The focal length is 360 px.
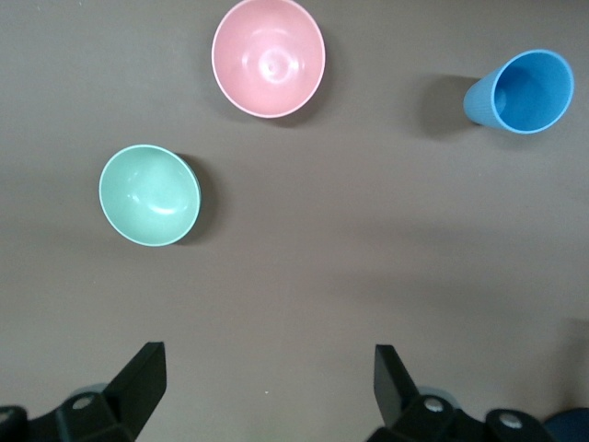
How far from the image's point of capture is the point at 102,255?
1.795 ft

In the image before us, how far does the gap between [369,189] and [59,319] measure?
536mm

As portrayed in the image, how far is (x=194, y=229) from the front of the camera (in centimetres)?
53.1

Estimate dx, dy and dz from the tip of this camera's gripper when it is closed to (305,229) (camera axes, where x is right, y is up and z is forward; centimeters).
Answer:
(2.3, 4.9, 35.8)

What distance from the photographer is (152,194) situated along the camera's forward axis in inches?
20.30

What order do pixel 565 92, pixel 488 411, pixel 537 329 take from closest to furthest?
pixel 565 92 → pixel 537 329 → pixel 488 411

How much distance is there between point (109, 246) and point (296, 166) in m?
0.313

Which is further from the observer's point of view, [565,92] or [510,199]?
[510,199]

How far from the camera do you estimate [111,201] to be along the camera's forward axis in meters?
0.482

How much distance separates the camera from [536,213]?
501mm

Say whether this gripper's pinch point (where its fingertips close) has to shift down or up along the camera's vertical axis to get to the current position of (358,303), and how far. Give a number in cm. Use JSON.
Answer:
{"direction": "down", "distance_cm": 6.4}

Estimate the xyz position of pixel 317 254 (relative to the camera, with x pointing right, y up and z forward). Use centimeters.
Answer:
(3.0, -4.8, 53.0)

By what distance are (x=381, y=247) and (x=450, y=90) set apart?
232mm

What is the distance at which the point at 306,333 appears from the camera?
0.561m

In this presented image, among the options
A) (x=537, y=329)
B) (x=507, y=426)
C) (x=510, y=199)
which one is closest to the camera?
(x=507, y=426)

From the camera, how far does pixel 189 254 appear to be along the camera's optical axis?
540mm

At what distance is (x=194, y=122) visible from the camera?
1.622 feet

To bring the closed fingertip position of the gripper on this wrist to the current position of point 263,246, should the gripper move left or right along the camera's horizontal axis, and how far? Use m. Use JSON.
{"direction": "left", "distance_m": 0.038}

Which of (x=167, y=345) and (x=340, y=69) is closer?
(x=340, y=69)

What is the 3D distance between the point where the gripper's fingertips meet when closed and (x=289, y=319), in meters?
0.404

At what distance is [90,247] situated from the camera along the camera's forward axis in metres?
0.545

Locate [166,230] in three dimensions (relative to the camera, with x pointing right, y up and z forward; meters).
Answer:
(-0.185, -0.012, 0.504)

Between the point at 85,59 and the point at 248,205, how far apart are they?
297 mm

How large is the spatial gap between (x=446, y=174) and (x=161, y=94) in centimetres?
41.0

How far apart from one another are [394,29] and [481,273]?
0.362 metres

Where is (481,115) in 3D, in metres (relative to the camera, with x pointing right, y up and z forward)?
(0.221, 0.127, 0.422)
